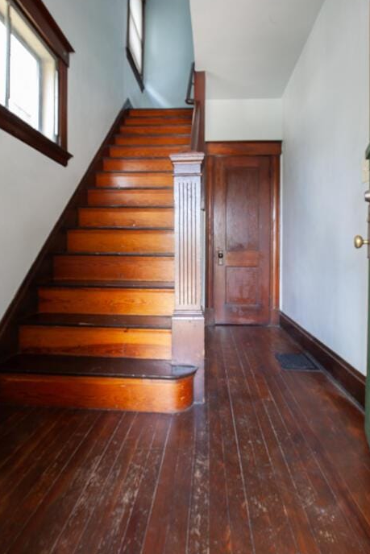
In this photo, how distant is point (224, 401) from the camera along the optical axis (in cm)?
181

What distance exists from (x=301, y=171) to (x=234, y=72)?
50.0 inches

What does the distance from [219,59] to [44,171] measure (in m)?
2.01

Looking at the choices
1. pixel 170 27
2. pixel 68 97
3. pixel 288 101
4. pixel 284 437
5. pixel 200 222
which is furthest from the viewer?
pixel 170 27

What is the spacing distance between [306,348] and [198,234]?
5.14ft

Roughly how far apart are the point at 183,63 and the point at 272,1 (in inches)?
149

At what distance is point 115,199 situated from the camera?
2887 mm

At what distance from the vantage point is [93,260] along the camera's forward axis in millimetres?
2348

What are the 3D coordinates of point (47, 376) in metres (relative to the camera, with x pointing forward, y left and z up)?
(1.72, 0.72, -0.52)

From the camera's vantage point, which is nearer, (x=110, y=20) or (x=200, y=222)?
(x=200, y=222)

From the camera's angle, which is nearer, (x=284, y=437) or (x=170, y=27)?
(x=284, y=437)

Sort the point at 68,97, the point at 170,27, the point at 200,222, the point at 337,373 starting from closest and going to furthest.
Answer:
1. the point at 200,222
2. the point at 337,373
3. the point at 68,97
4. the point at 170,27

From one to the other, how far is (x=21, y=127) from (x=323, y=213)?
6.96 feet

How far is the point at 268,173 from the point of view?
3.67 meters

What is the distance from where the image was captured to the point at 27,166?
199 centimetres

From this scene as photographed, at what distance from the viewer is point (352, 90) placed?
182 cm

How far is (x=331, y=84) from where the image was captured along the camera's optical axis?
6.99ft

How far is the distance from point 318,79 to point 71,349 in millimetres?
2671

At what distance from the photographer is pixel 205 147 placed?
360 centimetres

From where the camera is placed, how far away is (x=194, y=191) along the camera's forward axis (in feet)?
5.65

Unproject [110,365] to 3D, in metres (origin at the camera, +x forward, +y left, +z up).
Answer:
(1.79, 0.41, -0.48)

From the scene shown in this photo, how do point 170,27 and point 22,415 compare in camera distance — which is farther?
point 170,27

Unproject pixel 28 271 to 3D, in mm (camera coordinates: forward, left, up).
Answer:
(2075, 1016, 37)
